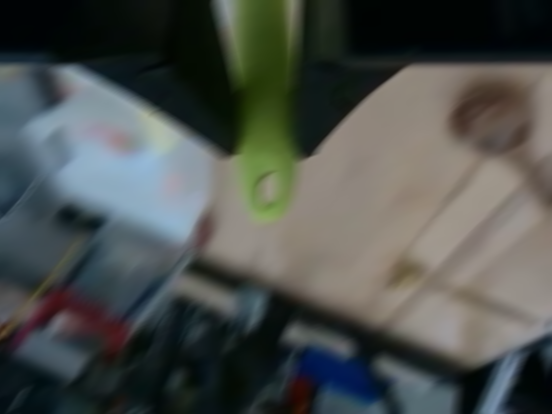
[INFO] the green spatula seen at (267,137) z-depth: 99 millimeters.
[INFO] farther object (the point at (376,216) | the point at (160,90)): The point at (376,216).
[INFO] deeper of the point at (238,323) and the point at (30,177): The point at (30,177).
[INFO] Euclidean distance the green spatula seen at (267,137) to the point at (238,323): 642 millimeters.
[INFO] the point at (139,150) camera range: 512 millimeters.
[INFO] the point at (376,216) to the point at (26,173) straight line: 2794 millimeters.
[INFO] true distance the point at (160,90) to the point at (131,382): 313 millimeters.
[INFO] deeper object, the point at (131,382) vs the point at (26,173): The point at (26,173).
